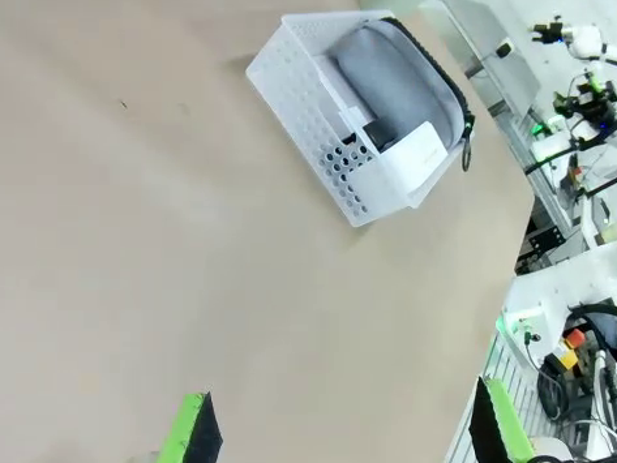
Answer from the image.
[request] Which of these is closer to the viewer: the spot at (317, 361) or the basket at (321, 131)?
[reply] The spot at (317, 361).
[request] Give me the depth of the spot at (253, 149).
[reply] Approx. 0.422 m.
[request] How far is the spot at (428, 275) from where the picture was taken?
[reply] Approx. 0.536 m.
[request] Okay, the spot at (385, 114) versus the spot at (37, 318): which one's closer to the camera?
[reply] The spot at (37, 318).
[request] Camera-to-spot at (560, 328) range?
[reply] Approx. 0.906 m.
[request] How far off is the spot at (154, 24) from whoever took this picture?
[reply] Approx. 0.402 m.
